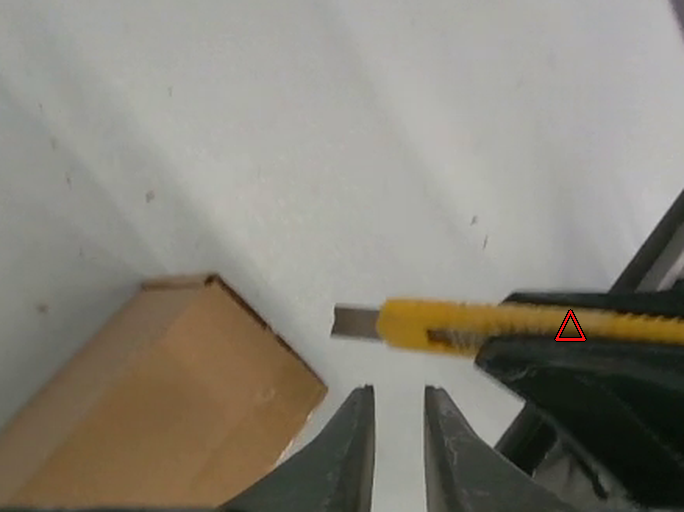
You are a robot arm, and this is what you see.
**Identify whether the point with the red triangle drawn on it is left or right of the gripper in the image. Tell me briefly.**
My answer: right.

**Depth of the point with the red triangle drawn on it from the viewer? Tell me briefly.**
That's 17.3 centimetres.

